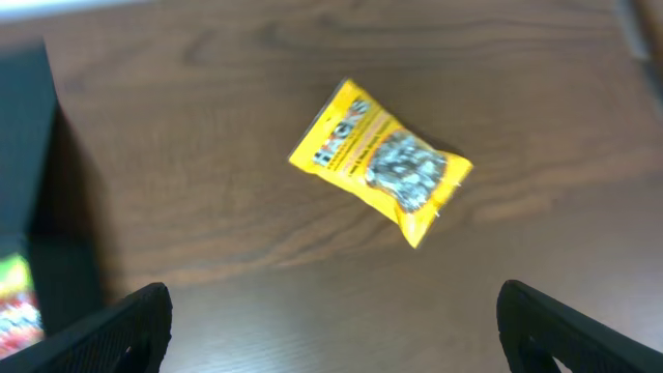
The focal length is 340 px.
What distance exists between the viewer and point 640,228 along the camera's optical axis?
1.251ft

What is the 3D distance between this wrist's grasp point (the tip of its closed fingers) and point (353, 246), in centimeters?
26.8

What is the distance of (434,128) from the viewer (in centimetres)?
38.9

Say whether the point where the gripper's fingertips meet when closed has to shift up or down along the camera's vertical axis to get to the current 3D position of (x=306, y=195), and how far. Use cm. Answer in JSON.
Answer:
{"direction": "up", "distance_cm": 2.4}

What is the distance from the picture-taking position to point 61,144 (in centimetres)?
36.3

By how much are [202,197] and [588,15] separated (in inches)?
20.79

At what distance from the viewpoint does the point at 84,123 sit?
0.368 metres

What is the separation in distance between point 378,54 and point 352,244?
226mm

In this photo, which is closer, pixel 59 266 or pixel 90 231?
pixel 59 266

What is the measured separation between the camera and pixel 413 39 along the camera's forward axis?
16.06 inches

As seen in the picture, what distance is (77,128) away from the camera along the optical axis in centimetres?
36.7

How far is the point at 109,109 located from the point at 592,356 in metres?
0.444

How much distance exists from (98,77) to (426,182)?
0.384m

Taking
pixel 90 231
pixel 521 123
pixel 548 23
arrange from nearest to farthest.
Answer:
pixel 90 231, pixel 521 123, pixel 548 23

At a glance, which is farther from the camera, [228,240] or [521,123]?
[521,123]

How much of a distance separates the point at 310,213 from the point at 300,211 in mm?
10

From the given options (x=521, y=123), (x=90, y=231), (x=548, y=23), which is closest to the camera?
(x=90, y=231)

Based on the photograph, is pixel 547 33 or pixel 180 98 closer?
pixel 180 98

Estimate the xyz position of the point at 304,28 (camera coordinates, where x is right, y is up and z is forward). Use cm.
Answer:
(-2.9, 18.9, 40.4)

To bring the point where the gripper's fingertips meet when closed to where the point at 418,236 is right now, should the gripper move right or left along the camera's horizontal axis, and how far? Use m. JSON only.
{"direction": "right", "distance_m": 0.093}

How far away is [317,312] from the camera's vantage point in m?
0.346

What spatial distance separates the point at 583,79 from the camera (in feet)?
1.348

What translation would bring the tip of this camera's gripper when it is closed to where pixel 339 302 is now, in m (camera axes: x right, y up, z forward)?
(0.011, -0.087, 0.254)

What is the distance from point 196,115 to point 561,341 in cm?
38.2

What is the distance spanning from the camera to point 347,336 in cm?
34.4

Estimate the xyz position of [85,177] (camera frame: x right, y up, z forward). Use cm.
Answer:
(-26.1, 0.8, 35.8)

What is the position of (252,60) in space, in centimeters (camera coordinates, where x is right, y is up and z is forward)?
(-8.9, 14.6, 39.3)
